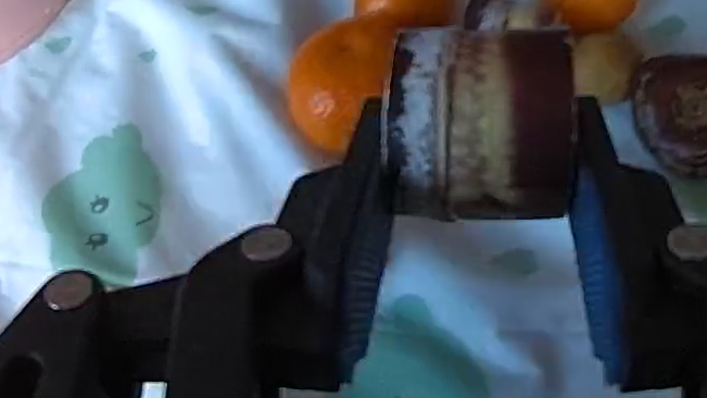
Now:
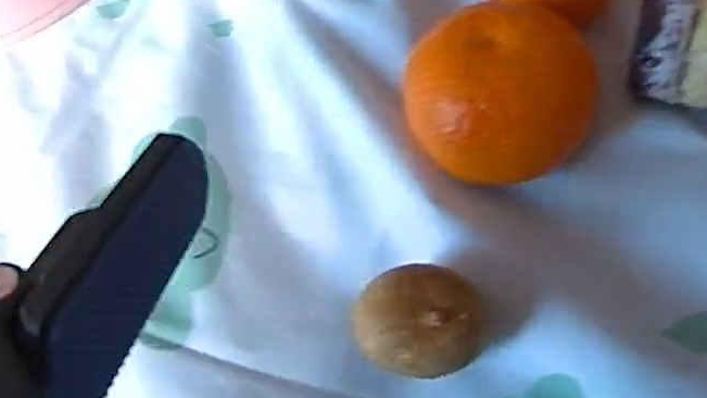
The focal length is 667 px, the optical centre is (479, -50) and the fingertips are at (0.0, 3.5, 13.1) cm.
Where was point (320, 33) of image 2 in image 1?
[226, 53]
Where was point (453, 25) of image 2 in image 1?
[322, 37]
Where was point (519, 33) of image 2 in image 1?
[369, 39]
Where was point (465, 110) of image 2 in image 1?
[330, 97]
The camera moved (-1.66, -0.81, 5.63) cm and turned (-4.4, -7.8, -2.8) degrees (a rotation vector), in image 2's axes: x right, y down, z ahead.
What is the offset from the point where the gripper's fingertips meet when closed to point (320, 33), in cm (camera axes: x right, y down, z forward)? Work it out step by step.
Match in image 1: (226, 53)
Lens distortion: too large to triangulate
Depth ~ 18.9 cm
Right of the camera = (x - centre x) * depth / focal length = (320 - 479) * 18.9 / 667 = -4.5 cm
Down from the camera = (y - centre y) * depth / focal length = (33 - (-50)) * 18.9 / 667 = 2.4 cm
Offset = (right, down, depth) - fingertips = (-4.5, 2.4, 18.9) - (0.0, 3.5, 13.1) = (-4.5, -1.1, 5.8) cm
If I closed now, would that point be between the fingertips? no
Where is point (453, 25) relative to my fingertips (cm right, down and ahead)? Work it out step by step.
Match in image 1: (322, 37)
Lens distortion: small
Without the rotation = (322, 37) rotated by (4.4, 7.8, 2.8) degrees = (413, -21)
Disparity in y = -21 - 25 = -46 px
Pixels from centre = -21 - (-50) = 29 px
Depth = (focal length * move down - pixels from centre * move ahead) / disparity = (667 * (-0.81) - 29 * 5.63) / (-46) = (-540.27 - 163.27) / (-46) = -703.54 / (-46) = 15.3 cm
Right of the camera = (x - centre x) * depth / focal length = (453 - 479) * 15.3 / 667 = -0.6 cm
Down from the camera = (y - centre y) * depth / focal length = (25 - (-50)) * 15.3 / 667 = 1.7 cm
Offset = (right, down, depth) - fingertips = (-0.6, 1.7, 15.3) - (0.0, 3.5, 13.1) = (-0.6, -1.8, 2.2) cm
If I closed now, would that point be between the fingertips? no
